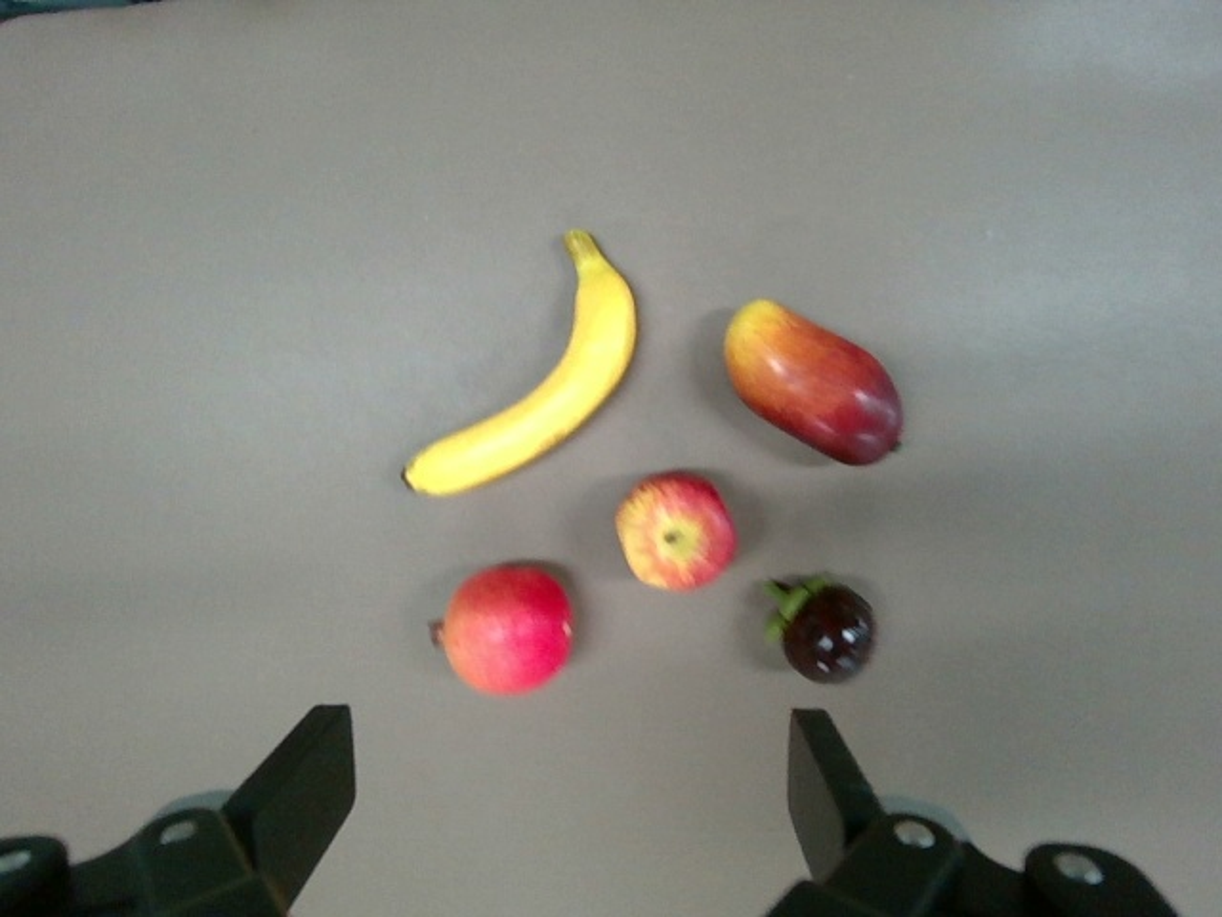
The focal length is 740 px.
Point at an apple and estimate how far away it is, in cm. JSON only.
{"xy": [674, 530], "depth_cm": 41.9}
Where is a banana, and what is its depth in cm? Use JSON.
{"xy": [568, 394], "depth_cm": 44.2}
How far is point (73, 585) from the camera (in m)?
0.50
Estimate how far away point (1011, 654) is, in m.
0.49
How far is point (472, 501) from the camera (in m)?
0.49
